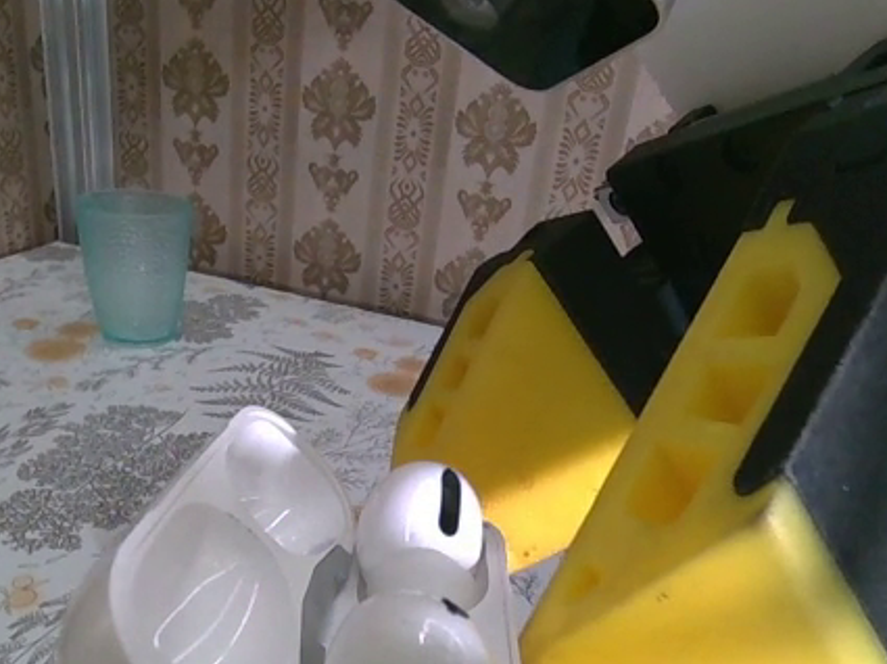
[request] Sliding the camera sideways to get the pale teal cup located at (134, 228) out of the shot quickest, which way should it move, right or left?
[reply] Right.
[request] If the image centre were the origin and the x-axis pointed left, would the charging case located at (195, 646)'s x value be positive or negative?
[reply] Positive.
